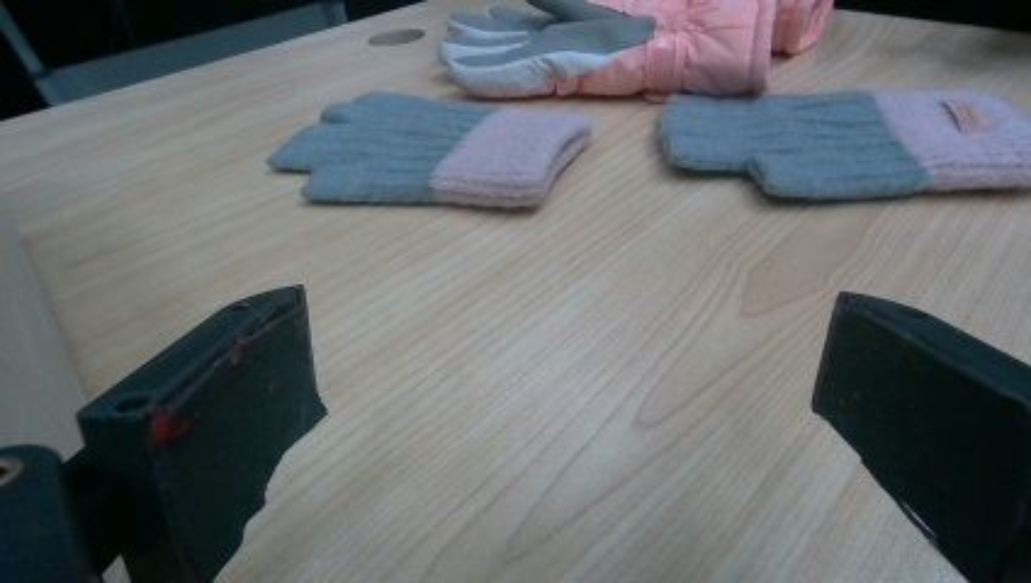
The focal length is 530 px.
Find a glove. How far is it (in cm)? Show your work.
Pixel: (399, 149)
Edge pixels: (283, 146), (580, 152)
Span in the image = sqrt((580 - 283)^2 + (152 - 146)^2) = 297 px
Real span ≈ 16.1 cm
Depth = focal length * real span / span in the image = 530 * 16.1 / 297 = 28.7 cm
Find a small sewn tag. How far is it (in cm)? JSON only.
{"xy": [971, 120], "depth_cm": 23.5}
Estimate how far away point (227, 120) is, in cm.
34.2
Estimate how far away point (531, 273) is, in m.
0.201
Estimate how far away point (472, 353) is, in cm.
17.2
